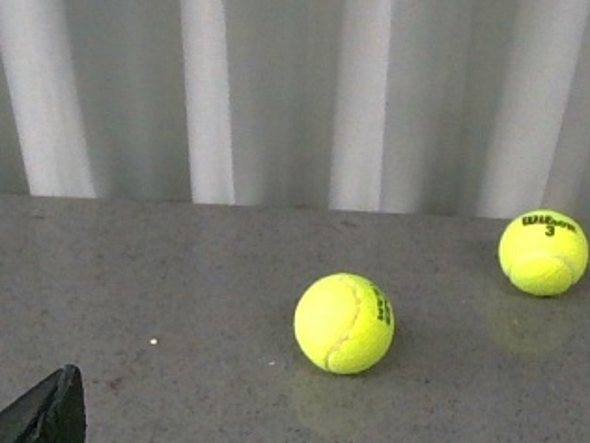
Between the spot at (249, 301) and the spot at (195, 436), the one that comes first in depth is the spot at (195, 436).
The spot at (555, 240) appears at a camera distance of 56.9 centimetres.
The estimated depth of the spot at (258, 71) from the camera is 64.7 centimetres.
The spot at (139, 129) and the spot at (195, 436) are 34.6 centimetres apart.
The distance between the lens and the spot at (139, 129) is 70.7 centimetres.
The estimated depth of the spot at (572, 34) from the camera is 61.3 centimetres.
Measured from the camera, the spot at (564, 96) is 63.7 centimetres away.
